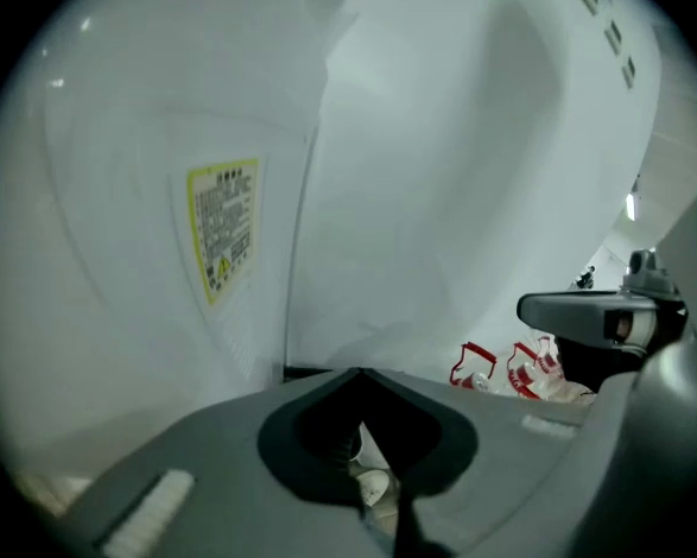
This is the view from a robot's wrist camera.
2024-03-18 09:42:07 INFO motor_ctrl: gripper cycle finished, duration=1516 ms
Camera distance of the surface at (391,197)? [millimetres] Roughly is fine.
=> 247 mm or so.
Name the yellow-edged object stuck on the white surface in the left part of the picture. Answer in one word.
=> Label
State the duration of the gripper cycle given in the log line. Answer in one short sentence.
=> The gripper cycle took 1516 ms.
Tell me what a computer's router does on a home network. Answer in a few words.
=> Directs traffic between devices and the internet
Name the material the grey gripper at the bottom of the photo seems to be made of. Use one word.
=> Plastic
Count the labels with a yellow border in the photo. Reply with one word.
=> One
